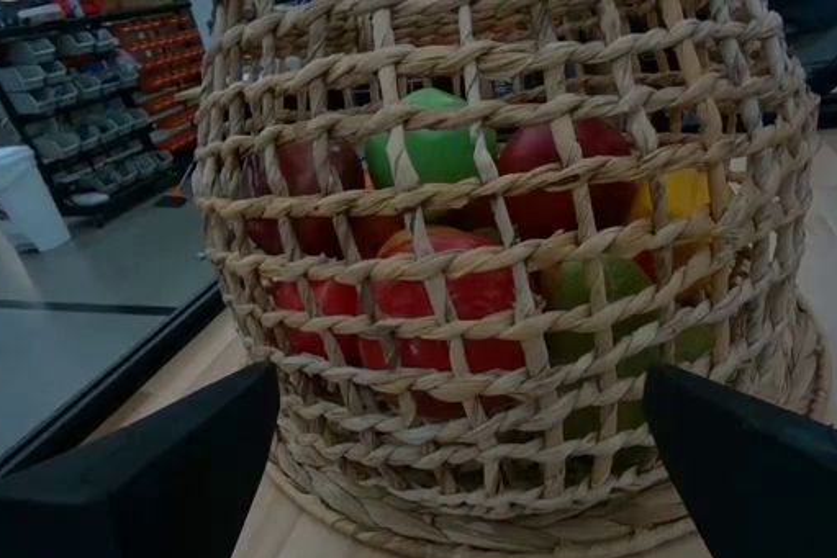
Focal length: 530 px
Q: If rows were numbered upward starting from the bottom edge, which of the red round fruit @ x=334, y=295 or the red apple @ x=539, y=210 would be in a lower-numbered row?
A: The red round fruit
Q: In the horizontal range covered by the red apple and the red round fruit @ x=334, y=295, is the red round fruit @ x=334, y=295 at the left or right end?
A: Left
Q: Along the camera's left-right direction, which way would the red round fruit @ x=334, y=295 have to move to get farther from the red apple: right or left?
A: Left
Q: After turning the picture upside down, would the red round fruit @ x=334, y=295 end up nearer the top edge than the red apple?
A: Yes
